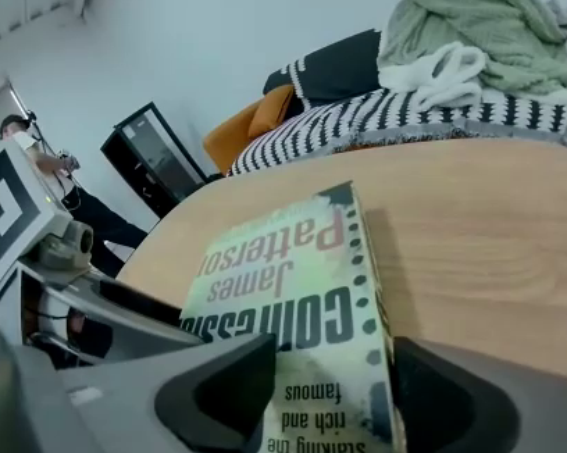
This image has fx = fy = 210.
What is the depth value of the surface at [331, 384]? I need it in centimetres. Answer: About 9.4 cm.
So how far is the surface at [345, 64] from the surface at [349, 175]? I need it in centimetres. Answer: About 99.9 cm apart.
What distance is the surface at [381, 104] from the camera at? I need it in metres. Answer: It's 0.614 m away.
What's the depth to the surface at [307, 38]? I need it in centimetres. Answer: Looks like 94.5 cm.
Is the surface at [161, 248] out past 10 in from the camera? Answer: Yes.
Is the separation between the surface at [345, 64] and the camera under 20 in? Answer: No.
